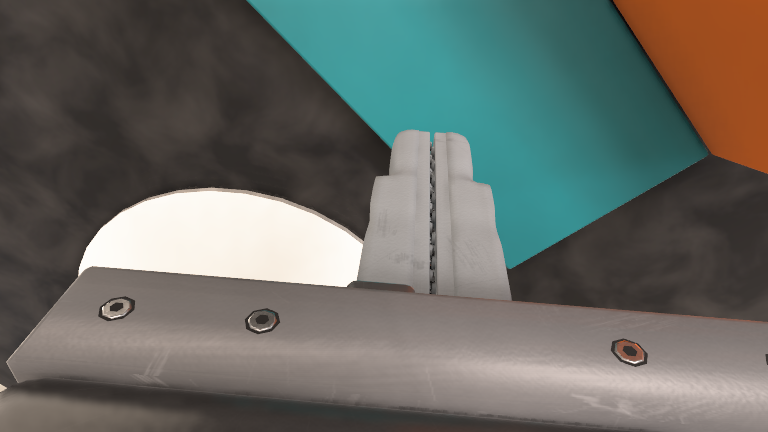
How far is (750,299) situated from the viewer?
345mm

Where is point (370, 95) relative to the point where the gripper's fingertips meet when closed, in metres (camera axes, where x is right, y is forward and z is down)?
(-0.021, 0.092, -0.042)

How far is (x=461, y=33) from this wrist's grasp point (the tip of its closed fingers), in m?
0.10

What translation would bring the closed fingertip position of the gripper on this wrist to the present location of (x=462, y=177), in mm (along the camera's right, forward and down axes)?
(6, -29, 8)

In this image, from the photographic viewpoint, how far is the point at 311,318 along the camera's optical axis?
0.07 metres

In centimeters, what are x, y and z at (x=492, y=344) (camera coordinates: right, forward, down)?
(1.5, 7.1, 1.7)

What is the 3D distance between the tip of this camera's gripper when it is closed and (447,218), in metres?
0.05

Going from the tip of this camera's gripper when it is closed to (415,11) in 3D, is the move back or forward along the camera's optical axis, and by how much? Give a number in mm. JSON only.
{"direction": "forward", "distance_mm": 69}

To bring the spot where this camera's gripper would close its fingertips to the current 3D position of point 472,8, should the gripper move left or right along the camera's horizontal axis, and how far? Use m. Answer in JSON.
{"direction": "right", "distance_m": 0.025}

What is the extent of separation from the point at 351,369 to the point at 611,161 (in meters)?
0.24

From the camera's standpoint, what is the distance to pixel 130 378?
0.07 metres

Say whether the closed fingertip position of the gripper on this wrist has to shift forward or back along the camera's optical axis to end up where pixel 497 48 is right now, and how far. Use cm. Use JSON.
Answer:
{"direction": "forward", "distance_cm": 7.5}

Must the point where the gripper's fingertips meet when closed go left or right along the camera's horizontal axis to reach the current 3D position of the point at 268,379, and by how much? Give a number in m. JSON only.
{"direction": "left", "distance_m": 0.028}

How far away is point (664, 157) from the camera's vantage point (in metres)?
0.26

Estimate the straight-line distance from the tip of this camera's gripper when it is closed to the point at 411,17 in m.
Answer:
0.10

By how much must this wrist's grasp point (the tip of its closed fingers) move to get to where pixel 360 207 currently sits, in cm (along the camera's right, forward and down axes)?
(-2.9, 16.6, 1.2)

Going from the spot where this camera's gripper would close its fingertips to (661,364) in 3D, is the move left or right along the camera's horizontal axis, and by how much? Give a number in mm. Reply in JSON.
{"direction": "right", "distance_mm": 23}

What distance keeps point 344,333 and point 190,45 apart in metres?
0.25

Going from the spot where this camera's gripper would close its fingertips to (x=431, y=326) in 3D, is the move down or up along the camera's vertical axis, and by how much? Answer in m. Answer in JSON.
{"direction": "down", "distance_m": 0.033}

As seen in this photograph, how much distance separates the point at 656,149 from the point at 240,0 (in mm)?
222
